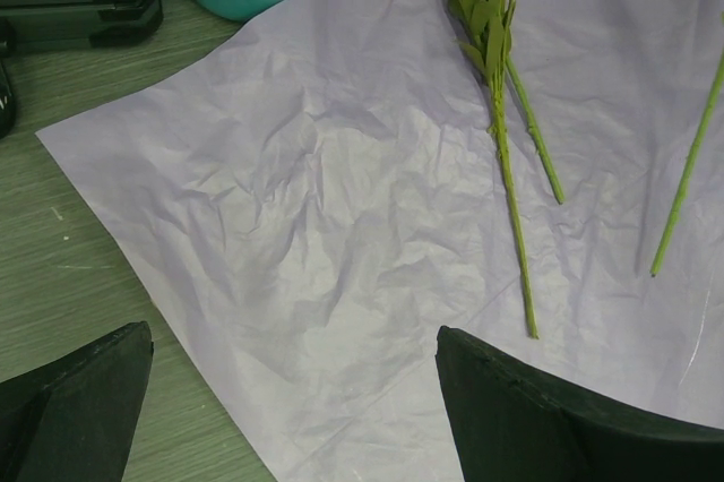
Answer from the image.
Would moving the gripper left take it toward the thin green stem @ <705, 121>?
no
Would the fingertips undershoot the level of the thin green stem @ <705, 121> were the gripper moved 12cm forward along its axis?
yes
